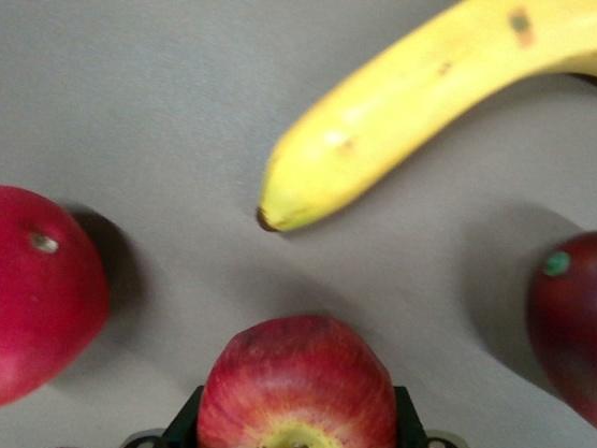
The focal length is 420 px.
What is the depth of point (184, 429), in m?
0.126
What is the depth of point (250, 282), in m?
0.181
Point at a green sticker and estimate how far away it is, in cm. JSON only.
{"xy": [557, 263], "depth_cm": 14.1}
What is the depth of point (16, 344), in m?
0.128
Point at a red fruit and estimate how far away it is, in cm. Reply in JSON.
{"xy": [23, 290], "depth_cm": 12.7}
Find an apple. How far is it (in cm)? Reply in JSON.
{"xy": [295, 414], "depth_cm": 11.7}
